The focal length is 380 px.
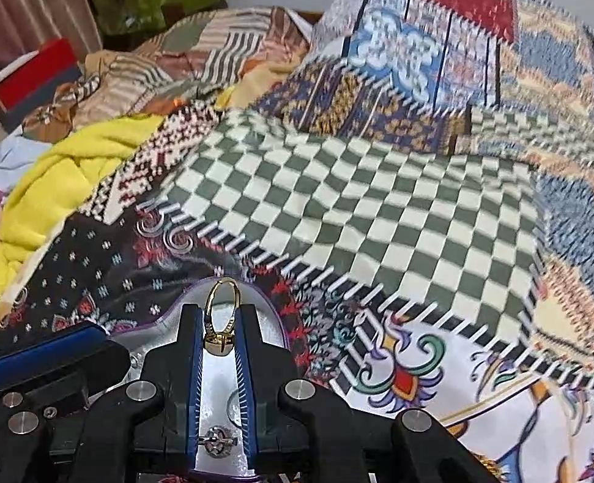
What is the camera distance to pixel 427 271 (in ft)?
0.625

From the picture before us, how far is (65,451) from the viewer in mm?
56

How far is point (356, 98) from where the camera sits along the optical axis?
40.6 cm

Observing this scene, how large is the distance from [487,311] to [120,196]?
25.9 centimetres

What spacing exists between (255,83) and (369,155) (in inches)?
11.05

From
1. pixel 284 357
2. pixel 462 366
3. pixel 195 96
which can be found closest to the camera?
pixel 284 357

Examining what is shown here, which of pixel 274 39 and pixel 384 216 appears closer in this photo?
pixel 384 216

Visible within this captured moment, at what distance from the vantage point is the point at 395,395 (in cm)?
17.0

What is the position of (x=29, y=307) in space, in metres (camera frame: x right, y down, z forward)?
(-0.197, 0.053, 0.229)

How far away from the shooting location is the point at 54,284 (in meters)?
0.232

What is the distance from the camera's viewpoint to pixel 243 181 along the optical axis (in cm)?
24.7

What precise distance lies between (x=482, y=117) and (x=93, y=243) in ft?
1.341

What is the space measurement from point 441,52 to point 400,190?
1.080 feet

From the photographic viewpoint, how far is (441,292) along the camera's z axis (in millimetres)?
183

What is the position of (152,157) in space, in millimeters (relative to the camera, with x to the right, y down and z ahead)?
(-121, -72, 299)

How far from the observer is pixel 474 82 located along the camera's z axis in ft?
1.413

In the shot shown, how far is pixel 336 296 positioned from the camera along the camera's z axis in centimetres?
20.0

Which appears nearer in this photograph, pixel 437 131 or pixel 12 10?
pixel 437 131

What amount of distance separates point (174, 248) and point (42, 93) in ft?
3.106

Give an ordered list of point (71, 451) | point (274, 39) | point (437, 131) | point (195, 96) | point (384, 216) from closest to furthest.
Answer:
point (71, 451) → point (384, 216) → point (437, 131) → point (195, 96) → point (274, 39)

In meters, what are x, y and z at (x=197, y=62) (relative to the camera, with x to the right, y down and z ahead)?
(-0.219, -0.422, 0.799)

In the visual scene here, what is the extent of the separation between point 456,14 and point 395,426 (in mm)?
577
